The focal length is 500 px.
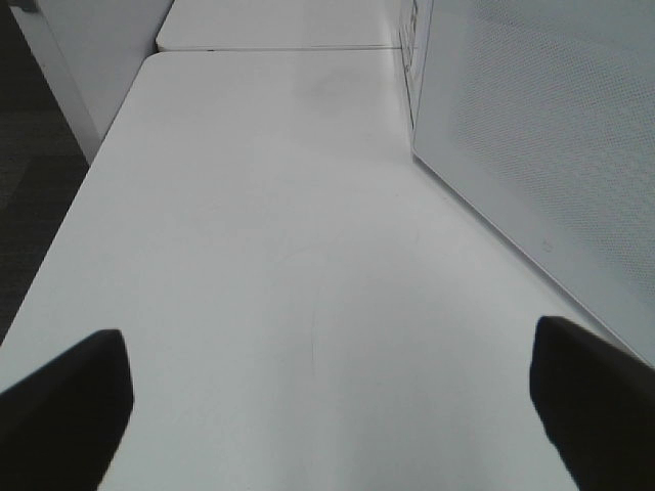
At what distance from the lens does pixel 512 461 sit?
33.5 centimetres

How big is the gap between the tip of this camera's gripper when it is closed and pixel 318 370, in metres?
0.274

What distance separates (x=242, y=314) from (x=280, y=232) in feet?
0.307

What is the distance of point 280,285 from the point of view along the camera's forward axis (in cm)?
43.7

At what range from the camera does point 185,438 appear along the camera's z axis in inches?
13.88

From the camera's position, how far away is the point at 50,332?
414 mm

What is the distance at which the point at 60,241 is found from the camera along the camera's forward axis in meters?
0.482

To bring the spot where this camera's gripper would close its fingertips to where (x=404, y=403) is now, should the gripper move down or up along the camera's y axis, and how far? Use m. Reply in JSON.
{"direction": "down", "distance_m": 0.098}

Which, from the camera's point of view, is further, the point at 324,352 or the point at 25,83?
the point at 25,83

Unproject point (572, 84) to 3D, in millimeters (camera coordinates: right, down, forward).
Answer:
(160, -90, 330)

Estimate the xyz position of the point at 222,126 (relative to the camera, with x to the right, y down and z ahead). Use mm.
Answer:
(-121, -114, 595)

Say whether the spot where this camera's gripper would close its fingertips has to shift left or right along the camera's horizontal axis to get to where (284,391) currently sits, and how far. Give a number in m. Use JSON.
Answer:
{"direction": "left", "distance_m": 0.030}

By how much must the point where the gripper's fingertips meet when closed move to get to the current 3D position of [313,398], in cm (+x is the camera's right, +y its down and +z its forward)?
(-0.9, 9.6, 24.7)

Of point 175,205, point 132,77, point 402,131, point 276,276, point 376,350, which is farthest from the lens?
point 132,77

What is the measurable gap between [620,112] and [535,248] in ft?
0.490

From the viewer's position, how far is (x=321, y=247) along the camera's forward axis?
466 mm

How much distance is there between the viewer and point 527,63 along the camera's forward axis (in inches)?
14.02

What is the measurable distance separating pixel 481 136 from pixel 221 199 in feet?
0.841

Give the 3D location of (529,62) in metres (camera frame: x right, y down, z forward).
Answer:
(0.142, -0.112, 0.355)

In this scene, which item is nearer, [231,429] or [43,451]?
[43,451]

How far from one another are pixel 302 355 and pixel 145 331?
13.0 centimetres

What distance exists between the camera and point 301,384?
1.233 ft

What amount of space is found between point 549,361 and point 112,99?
0.610 meters

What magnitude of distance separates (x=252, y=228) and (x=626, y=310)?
1.035ft

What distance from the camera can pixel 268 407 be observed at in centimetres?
36.5

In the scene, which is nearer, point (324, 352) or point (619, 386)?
point (619, 386)

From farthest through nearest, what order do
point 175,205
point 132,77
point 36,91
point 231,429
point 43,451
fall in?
point 36,91, point 132,77, point 175,205, point 231,429, point 43,451
